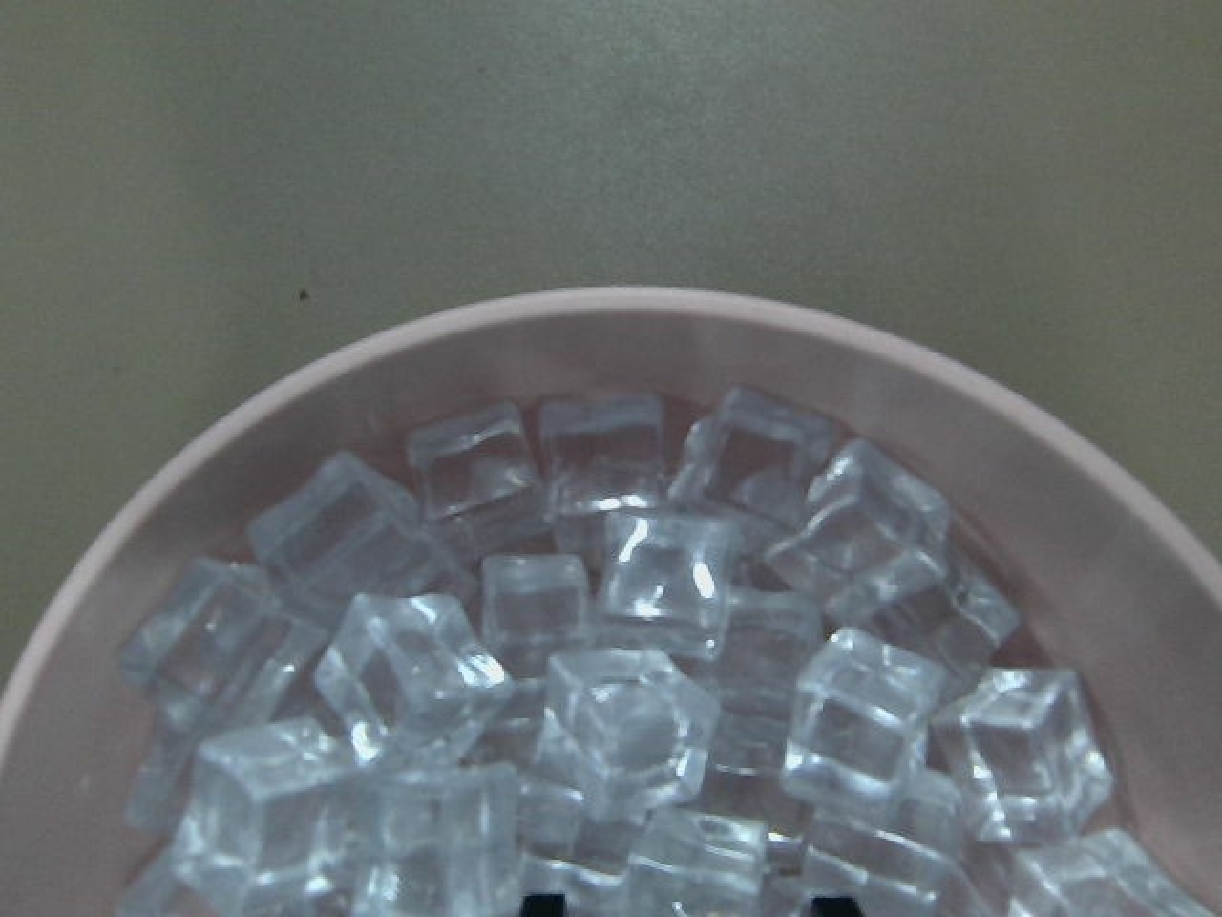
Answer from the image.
How much jaw opening does the ice at x=1016, y=744 require? Tell me briefly. Answer: The ice at x=1016, y=744 is approximately 2.9 cm in width.
What distance separates the bowl at x=1114, y=587 from the ice at x=1016, y=744? Tell me briefly. Answer: The distance from the bowl at x=1114, y=587 to the ice at x=1016, y=744 is 4.9 cm.
